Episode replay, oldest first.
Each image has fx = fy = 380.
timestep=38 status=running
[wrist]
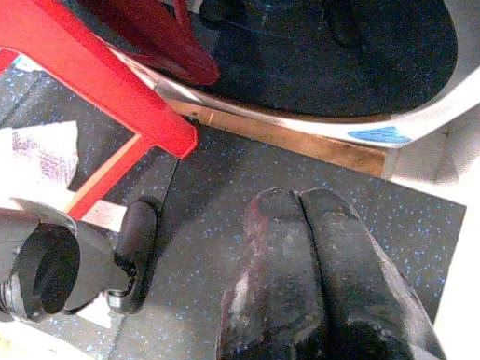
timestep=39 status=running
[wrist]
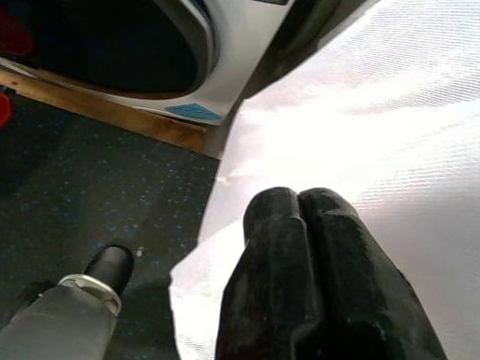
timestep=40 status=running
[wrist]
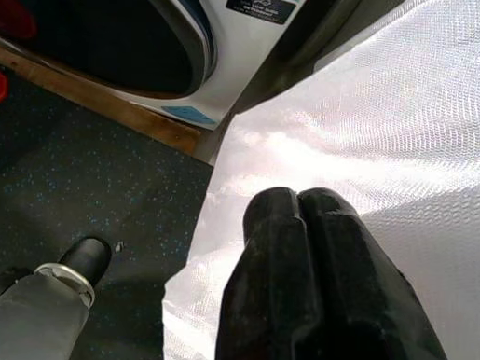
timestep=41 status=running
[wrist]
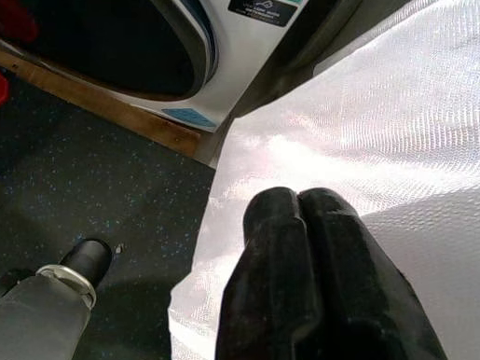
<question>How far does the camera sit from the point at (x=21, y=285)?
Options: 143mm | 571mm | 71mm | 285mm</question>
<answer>285mm</answer>
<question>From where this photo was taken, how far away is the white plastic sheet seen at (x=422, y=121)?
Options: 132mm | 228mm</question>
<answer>132mm</answer>
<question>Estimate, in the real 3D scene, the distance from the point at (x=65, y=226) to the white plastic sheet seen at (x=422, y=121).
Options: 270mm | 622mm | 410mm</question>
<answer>622mm</answer>
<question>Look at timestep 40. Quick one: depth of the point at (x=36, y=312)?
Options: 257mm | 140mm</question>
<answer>257mm</answer>
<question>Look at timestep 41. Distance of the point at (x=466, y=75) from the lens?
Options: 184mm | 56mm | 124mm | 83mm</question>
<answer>124mm</answer>
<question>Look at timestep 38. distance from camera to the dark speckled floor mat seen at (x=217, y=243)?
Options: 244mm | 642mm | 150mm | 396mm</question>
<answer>642mm</answer>
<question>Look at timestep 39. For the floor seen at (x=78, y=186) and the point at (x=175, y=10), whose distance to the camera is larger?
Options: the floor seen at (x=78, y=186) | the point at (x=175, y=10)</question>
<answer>the floor seen at (x=78, y=186)</answer>
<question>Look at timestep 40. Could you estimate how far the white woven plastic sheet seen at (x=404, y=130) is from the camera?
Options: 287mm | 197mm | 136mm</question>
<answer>136mm</answer>
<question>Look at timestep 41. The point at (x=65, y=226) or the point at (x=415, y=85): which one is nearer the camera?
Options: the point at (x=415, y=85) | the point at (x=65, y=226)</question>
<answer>the point at (x=415, y=85)</answer>
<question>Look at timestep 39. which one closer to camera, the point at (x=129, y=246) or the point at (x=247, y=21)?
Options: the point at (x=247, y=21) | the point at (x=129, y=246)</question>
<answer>the point at (x=247, y=21)</answer>
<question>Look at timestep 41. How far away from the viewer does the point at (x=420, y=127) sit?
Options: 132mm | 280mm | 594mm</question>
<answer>132mm</answer>
